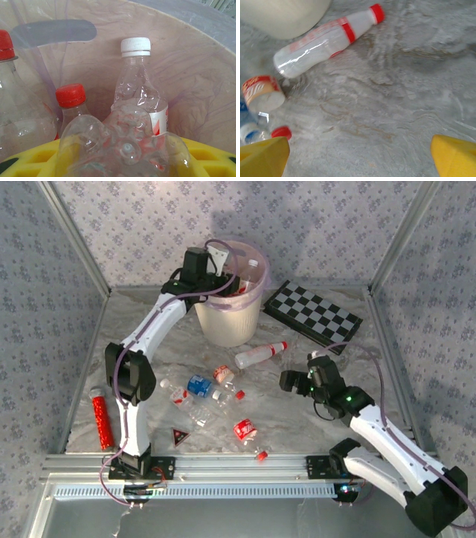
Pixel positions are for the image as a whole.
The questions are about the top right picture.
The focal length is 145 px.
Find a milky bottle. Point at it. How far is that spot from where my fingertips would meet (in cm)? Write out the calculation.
Where the fingertips would meet: at (360, 143), depth ≈ 9.3 cm
Milky bottle: at (321, 42), depth ≈ 23.5 cm
Ahead = object depth - fingertip depth = 23.5 - 9.3 = 14.2 cm
Right of the fingertips ≈ -6.2 cm
Down from the fingertips ≈ -11.1 cm
Distance = sqrt(ahead^2 + right^2 + down^2) = sqrt(14.2^2 + (-6.2)^2 + (-11.1)^2) = 19.1 cm
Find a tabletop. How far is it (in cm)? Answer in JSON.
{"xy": [394, 110], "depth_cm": 21.8}
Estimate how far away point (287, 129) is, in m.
0.243
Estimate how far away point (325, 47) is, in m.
0.238
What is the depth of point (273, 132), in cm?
23.5
